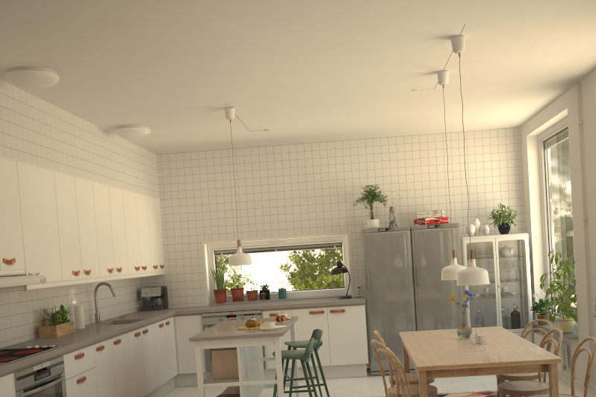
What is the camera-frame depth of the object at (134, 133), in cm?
672.1
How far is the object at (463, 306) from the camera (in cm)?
522.8
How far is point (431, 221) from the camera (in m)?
7.962
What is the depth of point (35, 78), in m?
4.601
